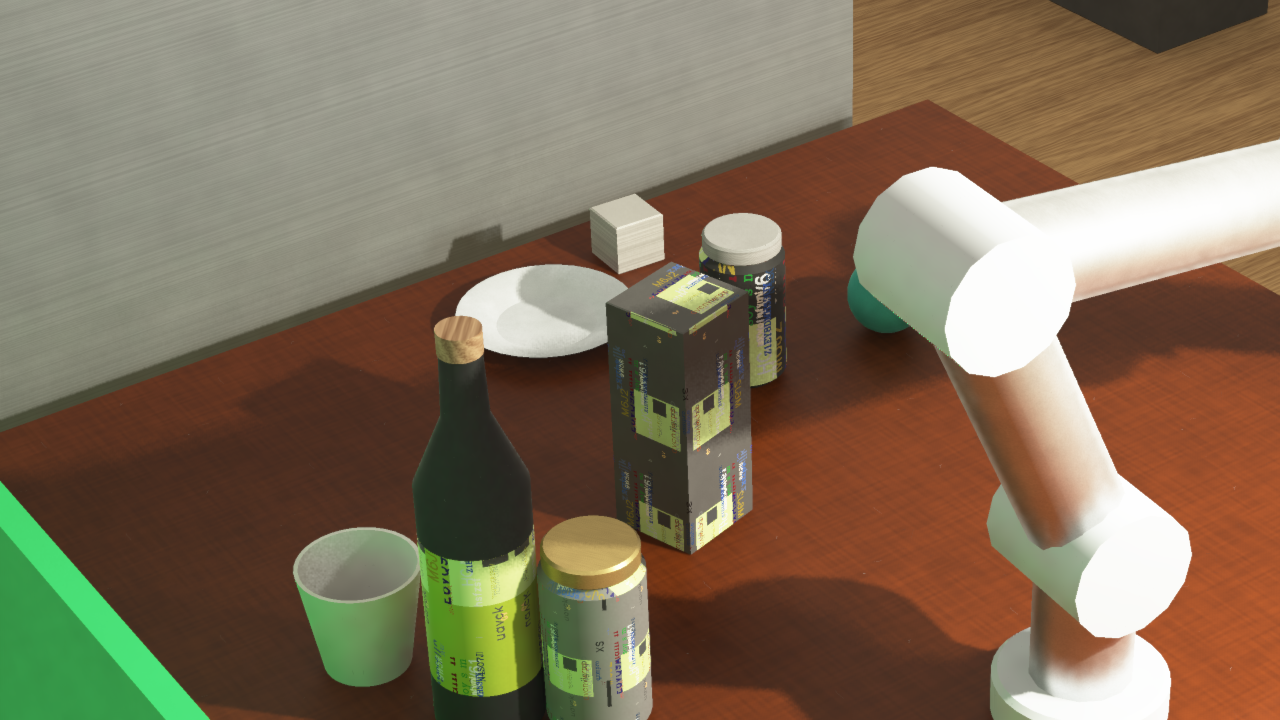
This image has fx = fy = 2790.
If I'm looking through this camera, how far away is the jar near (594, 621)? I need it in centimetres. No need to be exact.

180

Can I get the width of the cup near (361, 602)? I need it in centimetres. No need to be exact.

8

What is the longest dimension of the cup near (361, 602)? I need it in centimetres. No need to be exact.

11

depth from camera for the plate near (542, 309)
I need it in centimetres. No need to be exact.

233

